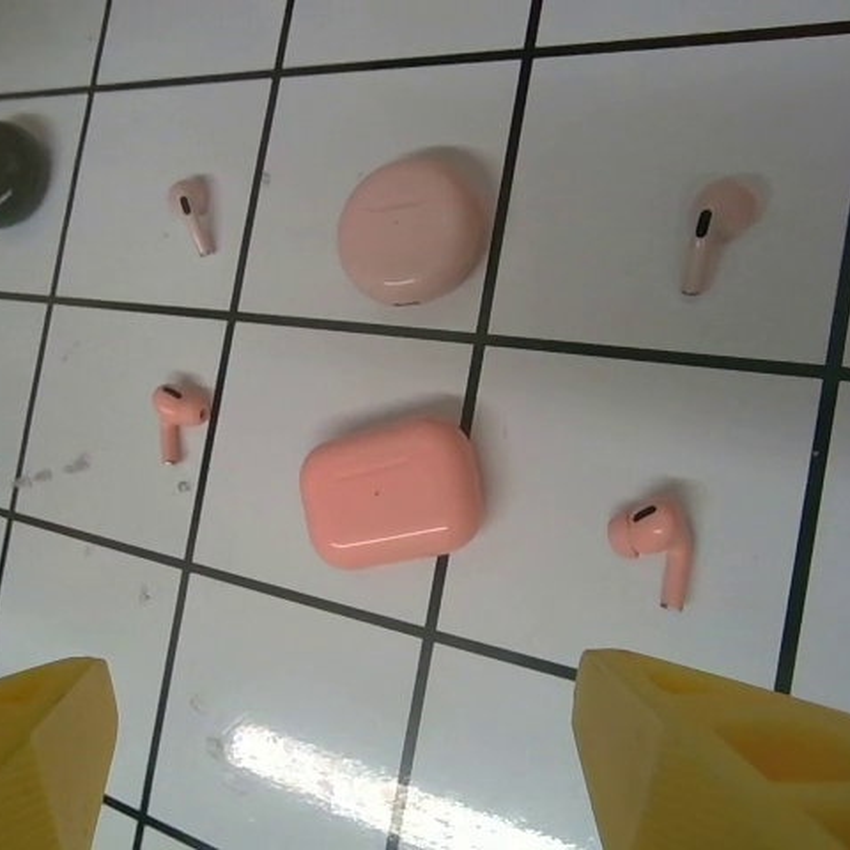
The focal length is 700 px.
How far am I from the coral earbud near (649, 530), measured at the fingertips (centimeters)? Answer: 13.7 cm
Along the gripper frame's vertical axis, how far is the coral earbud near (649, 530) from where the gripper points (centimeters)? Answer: 4.0 cm down
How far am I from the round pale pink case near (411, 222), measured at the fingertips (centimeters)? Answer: 17.1 cm
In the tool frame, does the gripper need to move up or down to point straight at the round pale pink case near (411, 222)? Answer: up
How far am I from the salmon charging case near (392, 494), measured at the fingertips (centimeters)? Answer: 13.1 cm
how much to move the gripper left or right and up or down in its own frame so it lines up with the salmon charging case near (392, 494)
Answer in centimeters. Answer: 1.8 cm right, 4.5 cm down
